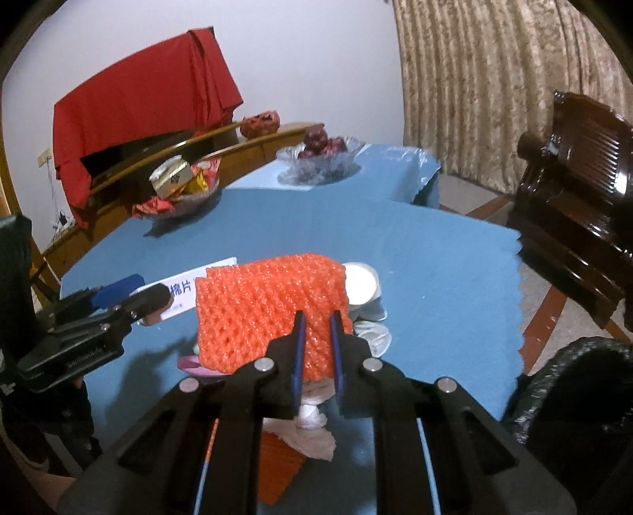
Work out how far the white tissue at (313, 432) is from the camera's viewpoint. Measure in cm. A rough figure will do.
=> Maybe 17 cm.
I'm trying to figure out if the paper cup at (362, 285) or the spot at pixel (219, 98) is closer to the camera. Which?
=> The nearer one is the paper cup at (362, 285).
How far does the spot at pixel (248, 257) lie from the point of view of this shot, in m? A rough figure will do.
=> Depth: 0.42 m.
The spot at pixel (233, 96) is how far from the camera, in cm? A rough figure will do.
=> Looks like 110 cm.
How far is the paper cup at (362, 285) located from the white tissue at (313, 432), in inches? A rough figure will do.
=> 6 in or so.
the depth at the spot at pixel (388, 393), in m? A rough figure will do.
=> About 0.06 m.
